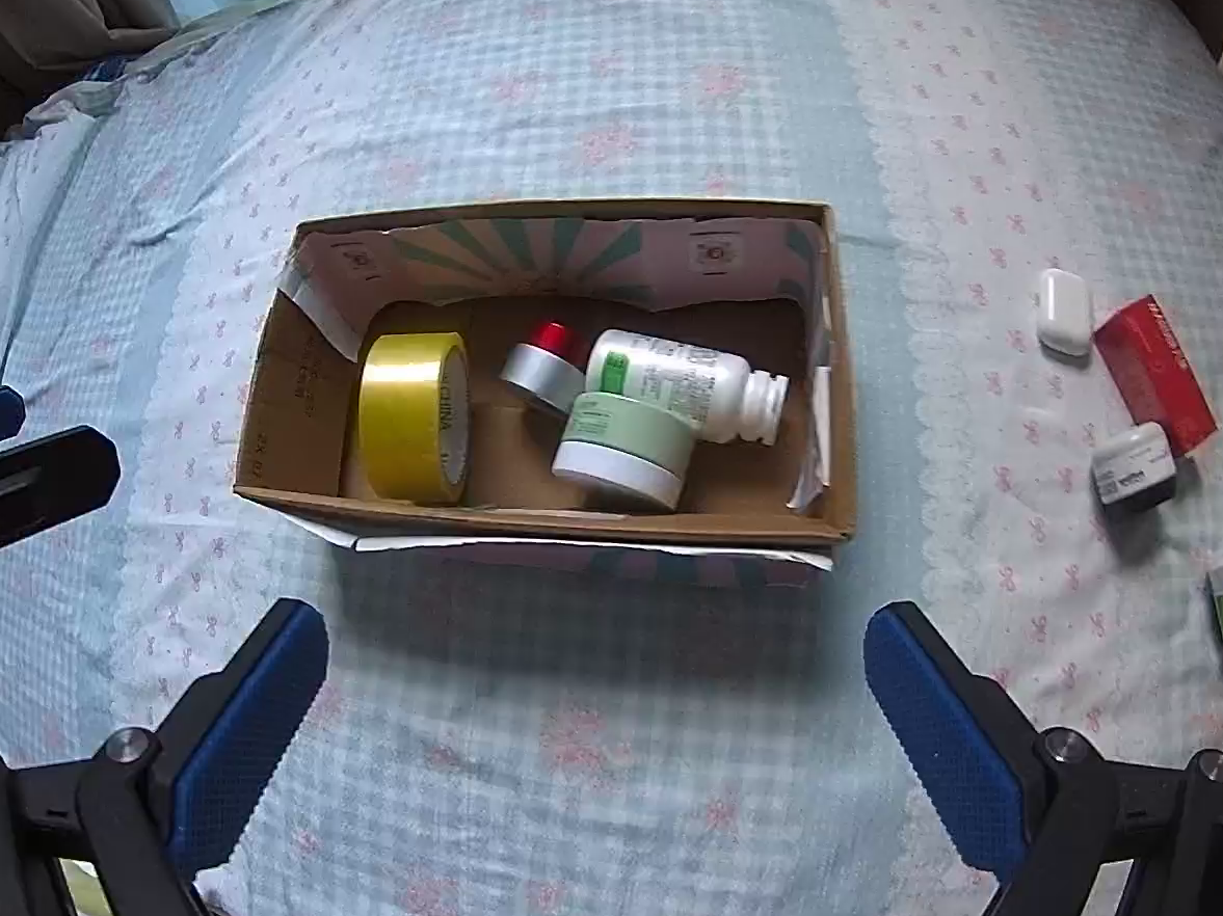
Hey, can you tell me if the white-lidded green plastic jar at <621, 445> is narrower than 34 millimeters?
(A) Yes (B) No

B

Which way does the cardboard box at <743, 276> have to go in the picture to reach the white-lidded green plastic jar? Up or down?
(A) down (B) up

A

